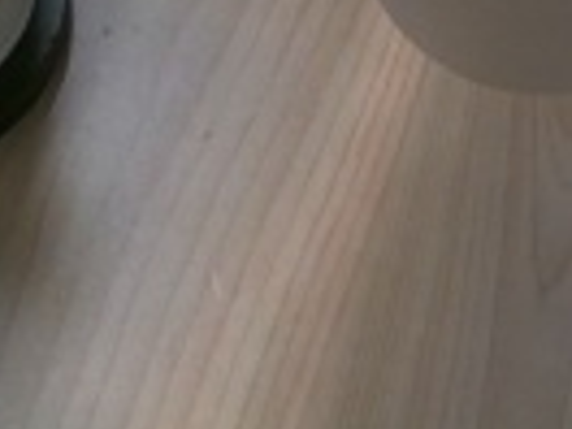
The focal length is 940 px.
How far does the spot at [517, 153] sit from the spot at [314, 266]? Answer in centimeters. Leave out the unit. 6.6
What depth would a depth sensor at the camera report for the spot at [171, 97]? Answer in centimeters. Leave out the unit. 24.8
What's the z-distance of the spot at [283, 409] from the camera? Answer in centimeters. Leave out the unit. 22.0
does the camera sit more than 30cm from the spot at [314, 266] nope
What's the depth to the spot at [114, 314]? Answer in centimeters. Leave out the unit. 22.4
